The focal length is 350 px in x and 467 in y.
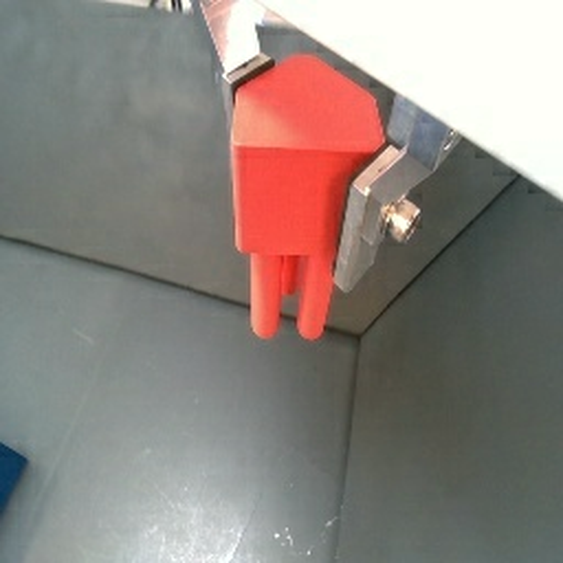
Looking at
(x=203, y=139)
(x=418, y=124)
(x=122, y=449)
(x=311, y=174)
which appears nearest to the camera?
(x=418, y=124)

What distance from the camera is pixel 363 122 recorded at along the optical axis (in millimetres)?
125

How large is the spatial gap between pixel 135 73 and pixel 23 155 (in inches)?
6.29

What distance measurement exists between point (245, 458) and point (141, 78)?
0.299 meters

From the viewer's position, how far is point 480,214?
1.001 ft

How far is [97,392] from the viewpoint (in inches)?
13.01

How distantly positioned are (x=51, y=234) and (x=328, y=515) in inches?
14.94

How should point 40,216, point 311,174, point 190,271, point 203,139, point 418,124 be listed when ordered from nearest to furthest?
point 418,124, point 311,174, point 203,139, point 190,271, point 40,216

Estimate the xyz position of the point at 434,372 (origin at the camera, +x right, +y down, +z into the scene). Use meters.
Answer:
(0.126, 0.052, 0.270)

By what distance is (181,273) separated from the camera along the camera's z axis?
377 millimetres

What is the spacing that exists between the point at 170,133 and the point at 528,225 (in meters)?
0.327

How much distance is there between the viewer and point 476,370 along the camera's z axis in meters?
0.245

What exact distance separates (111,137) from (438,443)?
37.7 centimetres

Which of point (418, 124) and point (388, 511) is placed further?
point (388, 511)

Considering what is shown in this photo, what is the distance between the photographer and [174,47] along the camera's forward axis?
0.340 meters

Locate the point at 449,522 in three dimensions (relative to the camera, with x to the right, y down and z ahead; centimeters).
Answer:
(11.1, 11.3, 21.6)

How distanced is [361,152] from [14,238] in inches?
17.97

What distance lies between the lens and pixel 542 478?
7.56 inches

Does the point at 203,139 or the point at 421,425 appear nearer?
the point at 421,425

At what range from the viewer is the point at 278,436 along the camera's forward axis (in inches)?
12.23

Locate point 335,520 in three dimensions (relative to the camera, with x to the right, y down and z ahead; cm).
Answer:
(4.9, 14.5, 28.0)

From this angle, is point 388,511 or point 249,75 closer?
point 249,75

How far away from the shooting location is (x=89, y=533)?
0.906 ft
